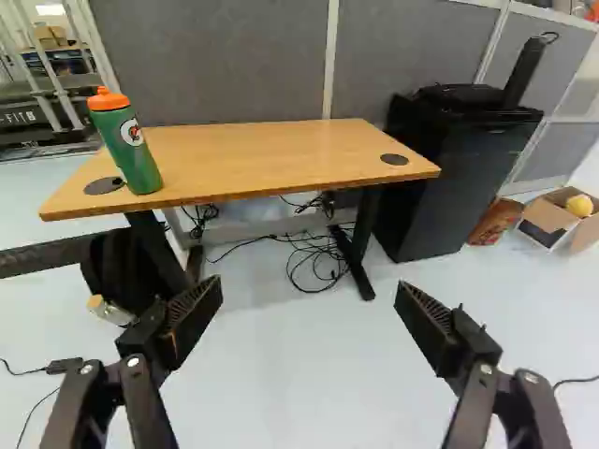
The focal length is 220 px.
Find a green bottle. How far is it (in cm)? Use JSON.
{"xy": [128, 151], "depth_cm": 44.1}
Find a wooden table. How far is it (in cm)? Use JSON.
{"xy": [270, 160], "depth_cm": 70.2}
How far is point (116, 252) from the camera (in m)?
0.774
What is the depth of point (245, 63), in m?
0.851
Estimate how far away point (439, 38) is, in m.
0.951
